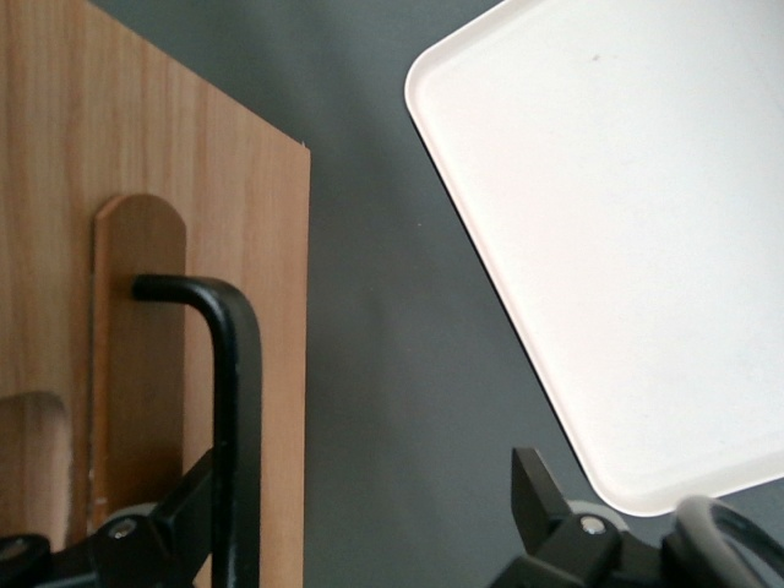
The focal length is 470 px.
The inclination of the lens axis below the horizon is 73°.
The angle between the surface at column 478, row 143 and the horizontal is 1°.
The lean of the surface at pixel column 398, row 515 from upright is 90°.
